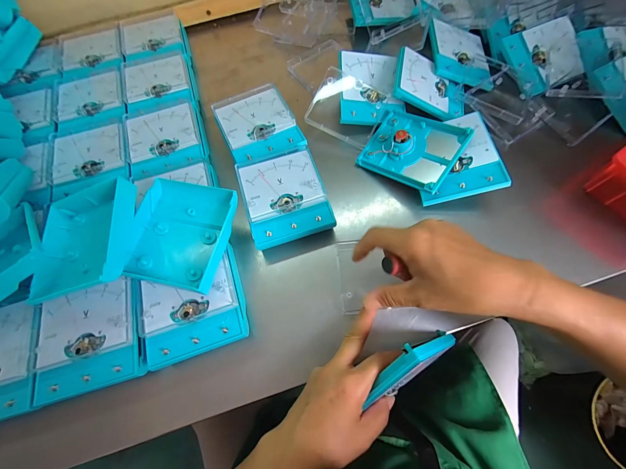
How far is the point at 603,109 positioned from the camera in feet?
1.304

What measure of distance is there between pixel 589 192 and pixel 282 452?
1.497 ft

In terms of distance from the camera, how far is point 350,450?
232mm

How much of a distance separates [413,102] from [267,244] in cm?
27.7

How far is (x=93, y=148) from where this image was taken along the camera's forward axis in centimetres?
38.6

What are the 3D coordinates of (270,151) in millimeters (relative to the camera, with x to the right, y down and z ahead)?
(-56, -112, 375)

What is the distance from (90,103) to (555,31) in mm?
700

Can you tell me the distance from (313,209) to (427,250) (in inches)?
6.01

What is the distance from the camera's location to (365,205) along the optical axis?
0.369 meters

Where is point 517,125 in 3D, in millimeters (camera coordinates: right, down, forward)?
(283, -152, 388)

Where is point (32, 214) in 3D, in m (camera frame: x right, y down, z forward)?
(-0.322, -0.023, 0.321)

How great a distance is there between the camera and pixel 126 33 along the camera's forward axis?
1.577 ft

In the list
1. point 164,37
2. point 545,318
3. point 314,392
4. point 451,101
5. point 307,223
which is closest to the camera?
point 545,318

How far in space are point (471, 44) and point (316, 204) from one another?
36.9 centimetres

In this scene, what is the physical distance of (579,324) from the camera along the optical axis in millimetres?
188

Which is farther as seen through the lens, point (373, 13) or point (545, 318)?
point (373, 13)

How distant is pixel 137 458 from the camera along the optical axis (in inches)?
34.43

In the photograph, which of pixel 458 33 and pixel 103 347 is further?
pixel 458 33

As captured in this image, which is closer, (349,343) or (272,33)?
(349,343)

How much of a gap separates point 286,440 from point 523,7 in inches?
25.97

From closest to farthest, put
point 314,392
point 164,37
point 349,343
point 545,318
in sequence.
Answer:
point 545,318 → point 314,392 → point 349,343 → point 164,37

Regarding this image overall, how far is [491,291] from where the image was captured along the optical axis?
0.199m

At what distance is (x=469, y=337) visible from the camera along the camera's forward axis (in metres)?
0.567
